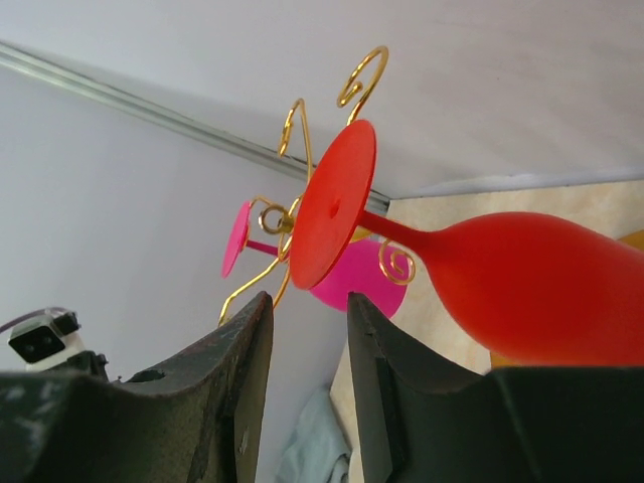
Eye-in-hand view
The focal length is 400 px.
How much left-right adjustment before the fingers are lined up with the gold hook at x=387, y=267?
Should be 5.8 centimeters to the right.
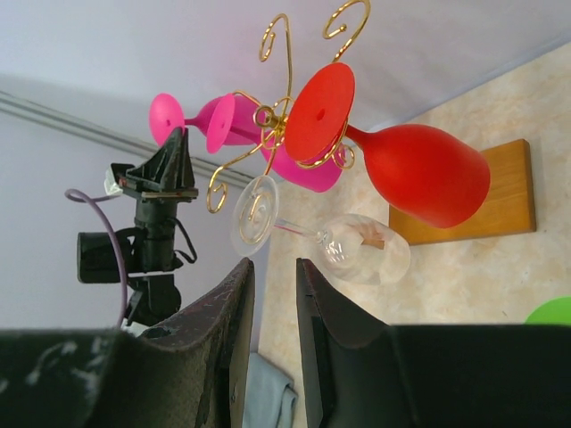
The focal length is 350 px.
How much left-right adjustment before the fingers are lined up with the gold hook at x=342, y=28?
Should be 8.1 centimeters to the right.
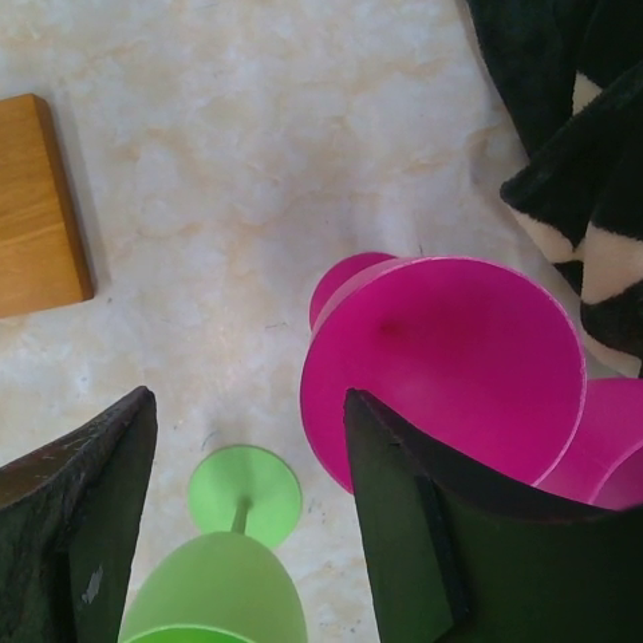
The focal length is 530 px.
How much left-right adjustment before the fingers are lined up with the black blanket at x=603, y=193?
Should be 15.3 centimeters to the right.
